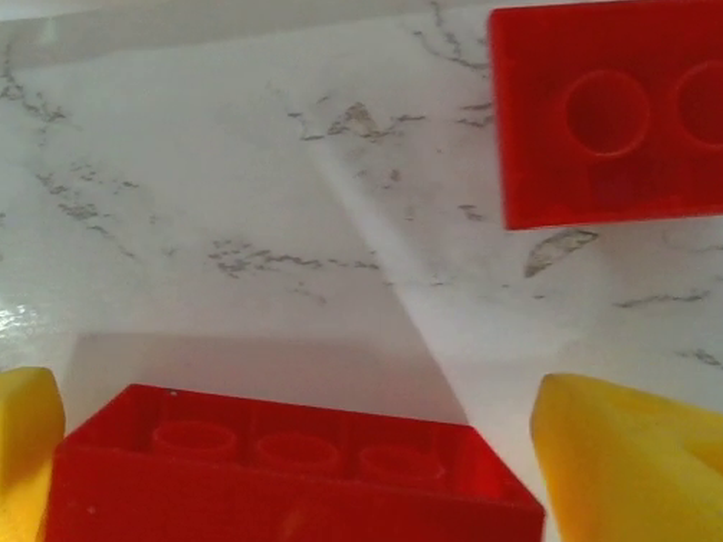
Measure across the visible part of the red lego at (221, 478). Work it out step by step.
True span: about 6.3 cm
Endpoints: (52, 478), (513, 478)
Span in pixels = 513 - 52 = 461 px
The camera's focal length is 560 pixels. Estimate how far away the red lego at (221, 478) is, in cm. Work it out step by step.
Distance = focal length * true span / span in pixels = 560 * 6.3 / 461 = 7.7 cm
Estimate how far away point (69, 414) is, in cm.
10.4
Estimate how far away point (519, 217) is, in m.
0.079
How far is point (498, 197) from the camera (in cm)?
10.2
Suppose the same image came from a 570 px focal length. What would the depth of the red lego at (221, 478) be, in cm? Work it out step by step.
Distance = focal length * true span / span in pixels = 570 * 6.3 / 461 = 7.8 cm
